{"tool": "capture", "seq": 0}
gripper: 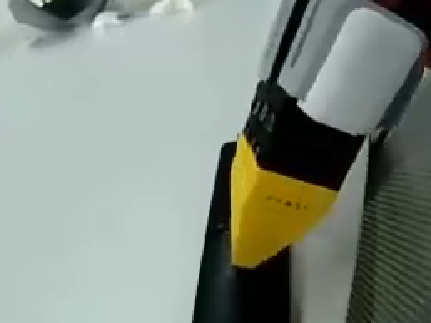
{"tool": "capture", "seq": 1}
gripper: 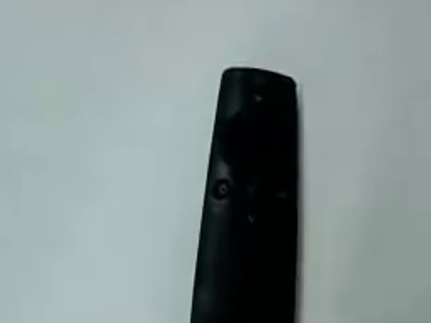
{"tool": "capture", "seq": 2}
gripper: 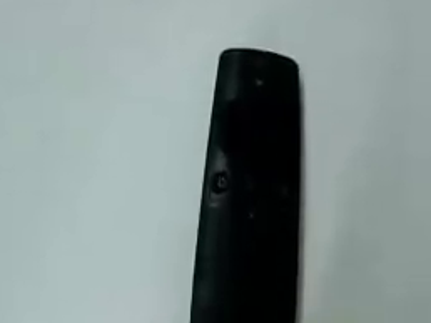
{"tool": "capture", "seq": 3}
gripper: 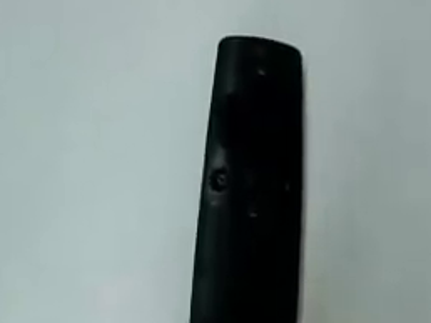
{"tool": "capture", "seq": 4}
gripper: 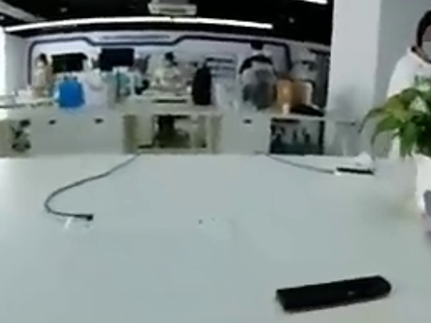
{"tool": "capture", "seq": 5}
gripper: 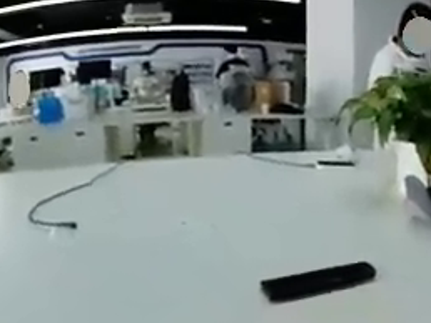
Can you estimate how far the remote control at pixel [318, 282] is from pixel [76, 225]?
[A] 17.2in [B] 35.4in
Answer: [A] 17.2in
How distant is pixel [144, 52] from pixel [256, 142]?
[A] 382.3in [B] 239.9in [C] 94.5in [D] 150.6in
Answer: [C] 94.5in
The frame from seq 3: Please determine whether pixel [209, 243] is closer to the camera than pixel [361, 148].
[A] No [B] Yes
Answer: [B] Yes
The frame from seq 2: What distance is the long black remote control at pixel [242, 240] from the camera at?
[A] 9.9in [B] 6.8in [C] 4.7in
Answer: [C] 4.7in
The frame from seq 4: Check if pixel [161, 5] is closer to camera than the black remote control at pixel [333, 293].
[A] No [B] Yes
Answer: [A] No
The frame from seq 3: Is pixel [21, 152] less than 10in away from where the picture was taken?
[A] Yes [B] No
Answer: [A] Yes
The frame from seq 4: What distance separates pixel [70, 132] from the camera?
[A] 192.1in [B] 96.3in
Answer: [B] 96.3in
